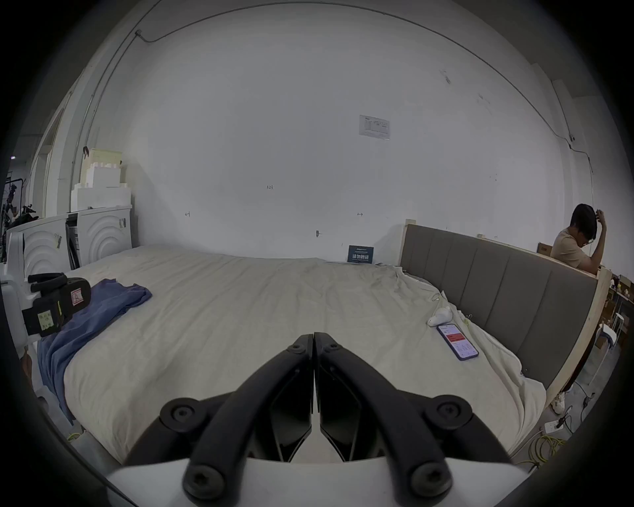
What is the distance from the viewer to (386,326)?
20.69 inches

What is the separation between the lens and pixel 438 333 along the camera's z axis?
1.562 ft

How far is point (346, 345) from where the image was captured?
1.457ft

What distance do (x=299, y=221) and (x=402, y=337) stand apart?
940 millimetres

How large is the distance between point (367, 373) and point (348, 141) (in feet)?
4.32

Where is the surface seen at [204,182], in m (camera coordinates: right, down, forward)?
(-0.799, -0.513, 1.121)

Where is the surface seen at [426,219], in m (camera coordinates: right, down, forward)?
(0.808, -0.254, 1.226)

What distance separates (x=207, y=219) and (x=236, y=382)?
3.922ft

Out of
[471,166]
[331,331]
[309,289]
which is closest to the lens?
[331,331]

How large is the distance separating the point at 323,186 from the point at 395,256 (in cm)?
70.9

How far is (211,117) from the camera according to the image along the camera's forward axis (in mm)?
1000

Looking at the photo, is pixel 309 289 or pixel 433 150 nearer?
pixel 309 289

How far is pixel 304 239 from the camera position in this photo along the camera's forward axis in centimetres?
123.7

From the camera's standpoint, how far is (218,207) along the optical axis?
116.8cm

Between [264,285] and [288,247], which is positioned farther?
[288,247]

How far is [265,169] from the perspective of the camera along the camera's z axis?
1.12 metres

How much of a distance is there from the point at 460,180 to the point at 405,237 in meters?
0.76

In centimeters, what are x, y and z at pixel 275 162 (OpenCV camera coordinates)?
(-27.0, -59.6, 111.7)

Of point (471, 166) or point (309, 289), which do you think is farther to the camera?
point (471, 166)

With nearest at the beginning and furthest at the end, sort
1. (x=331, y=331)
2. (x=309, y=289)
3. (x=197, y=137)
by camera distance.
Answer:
(x=331, y=331), (x=309, y=289), (x=197, y=137)

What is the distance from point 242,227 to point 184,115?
3.626 ft

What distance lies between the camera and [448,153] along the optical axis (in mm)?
1105

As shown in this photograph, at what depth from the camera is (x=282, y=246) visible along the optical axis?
1.24m
